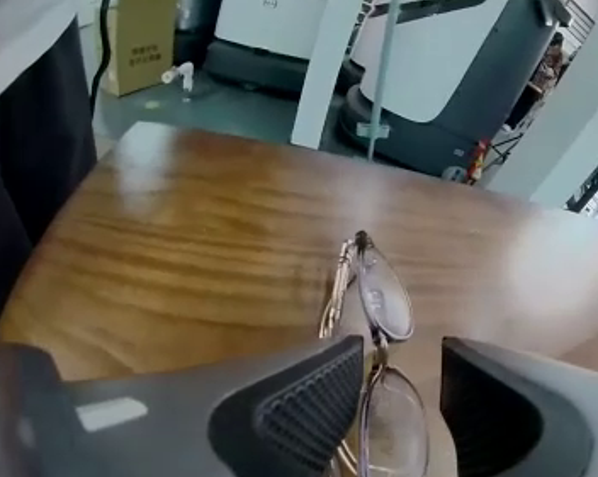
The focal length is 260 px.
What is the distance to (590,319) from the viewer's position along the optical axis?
0.485ft

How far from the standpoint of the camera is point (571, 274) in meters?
0.19

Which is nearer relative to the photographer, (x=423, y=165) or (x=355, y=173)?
(x=355, y=173)

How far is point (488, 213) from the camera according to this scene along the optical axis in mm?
245

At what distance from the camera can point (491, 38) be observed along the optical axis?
61.5cm

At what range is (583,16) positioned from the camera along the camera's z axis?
2101mm

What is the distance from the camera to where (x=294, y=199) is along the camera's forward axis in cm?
21.0

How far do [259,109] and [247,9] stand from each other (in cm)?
54.7

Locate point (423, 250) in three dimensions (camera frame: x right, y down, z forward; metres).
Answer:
(0.100, 0.011, 0.192)

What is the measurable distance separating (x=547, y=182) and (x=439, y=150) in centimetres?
52.1

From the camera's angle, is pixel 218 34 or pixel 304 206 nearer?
pixel 304 206

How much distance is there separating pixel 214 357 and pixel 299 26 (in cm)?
146.0

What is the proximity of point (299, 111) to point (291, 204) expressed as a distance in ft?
2.45

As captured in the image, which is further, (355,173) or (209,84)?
(209,84)

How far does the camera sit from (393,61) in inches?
33.75

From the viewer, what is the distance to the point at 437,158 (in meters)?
1.03

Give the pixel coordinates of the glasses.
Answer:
[367, 292]

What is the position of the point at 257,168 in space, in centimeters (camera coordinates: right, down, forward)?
(-3.8, -5.9, 22.7)
